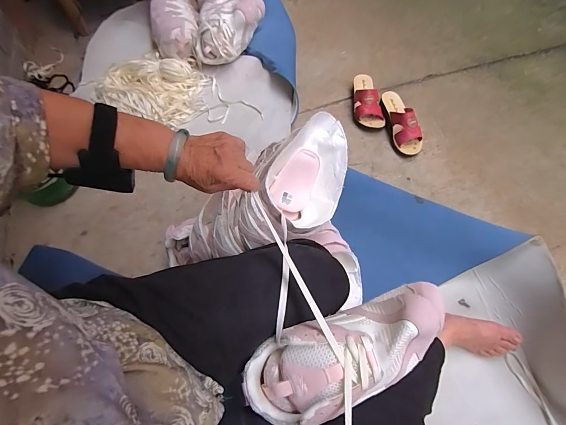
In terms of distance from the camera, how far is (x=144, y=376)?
0.929ft

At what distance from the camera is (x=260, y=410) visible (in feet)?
1.185

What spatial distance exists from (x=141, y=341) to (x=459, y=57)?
4.237 ft

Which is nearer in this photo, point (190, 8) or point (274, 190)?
point (274, 190)

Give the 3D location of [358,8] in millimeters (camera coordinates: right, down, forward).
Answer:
(300, -800, 1265)

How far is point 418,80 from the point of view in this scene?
108.3 cm

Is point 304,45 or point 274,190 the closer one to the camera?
point 274,190

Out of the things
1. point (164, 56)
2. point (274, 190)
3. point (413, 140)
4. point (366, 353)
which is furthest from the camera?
point (164, 56)

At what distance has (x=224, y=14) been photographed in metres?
1.036

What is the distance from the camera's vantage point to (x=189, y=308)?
1.200 ft

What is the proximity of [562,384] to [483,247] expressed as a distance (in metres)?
0.302

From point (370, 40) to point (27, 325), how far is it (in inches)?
50.21

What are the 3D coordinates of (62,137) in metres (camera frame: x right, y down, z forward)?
(-0.208, -0.071, 0.312)

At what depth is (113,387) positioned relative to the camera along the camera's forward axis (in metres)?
0.210

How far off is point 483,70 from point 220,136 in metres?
1.114

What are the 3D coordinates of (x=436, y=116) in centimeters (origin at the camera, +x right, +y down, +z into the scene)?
(49.3, -30.7, 101.3)

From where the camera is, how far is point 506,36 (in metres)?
1.156

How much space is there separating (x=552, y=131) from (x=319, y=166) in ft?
2.750

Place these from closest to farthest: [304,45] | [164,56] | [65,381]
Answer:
[65,381] < [164,56] < [304,45]

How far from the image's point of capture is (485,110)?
1.013 metres

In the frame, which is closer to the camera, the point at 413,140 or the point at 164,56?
the point at 413,140

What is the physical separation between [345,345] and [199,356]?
0.169 meters

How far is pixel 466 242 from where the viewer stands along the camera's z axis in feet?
2.395
